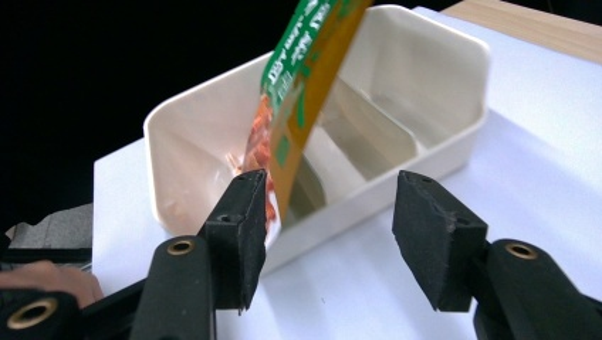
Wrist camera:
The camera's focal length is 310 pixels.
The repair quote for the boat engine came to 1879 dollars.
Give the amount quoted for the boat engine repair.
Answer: 1879 dollars
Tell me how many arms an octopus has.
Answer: An octopus has eight arms.
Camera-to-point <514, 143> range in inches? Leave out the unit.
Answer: 10.0
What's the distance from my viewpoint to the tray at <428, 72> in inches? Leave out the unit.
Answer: 10.4
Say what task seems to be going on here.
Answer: Putting a packet in or taking it out of a container
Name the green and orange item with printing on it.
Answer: A packet
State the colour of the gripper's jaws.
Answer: The gripper's jaws are black.
